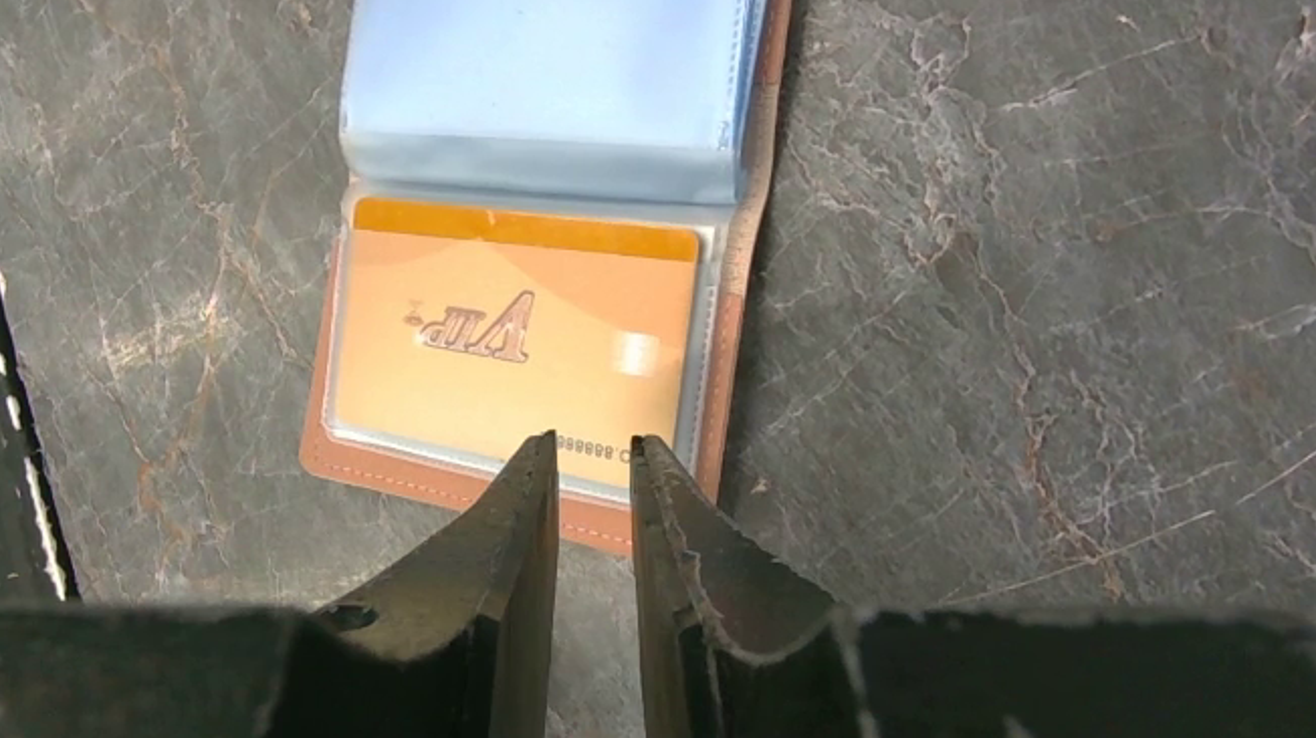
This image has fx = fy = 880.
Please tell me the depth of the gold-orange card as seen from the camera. 7.4 in
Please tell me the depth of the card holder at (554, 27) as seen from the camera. 7.0 in
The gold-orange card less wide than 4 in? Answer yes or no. Yes
